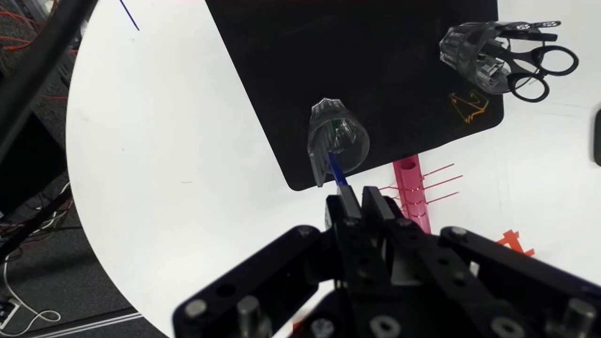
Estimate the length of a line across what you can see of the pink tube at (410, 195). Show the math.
Real span: about 4.3 cm
Edge pixels: (400, 198), (424, 193)
Span in pixels = sqrt((424 - 400)^2 + (198 - 193)^2) = 25 px
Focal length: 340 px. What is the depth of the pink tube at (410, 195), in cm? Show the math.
Depth = focal length * real span / span in pixels = 340 * 4.3 / 25 = 58.5 cm
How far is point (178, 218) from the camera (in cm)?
62.7
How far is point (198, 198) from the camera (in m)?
0.607
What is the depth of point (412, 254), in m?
0.110
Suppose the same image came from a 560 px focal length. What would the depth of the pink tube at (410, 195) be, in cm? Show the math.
Depth = focal length * real span / span in pixels = 560 * 4.3 / 25 = 96.3 cm
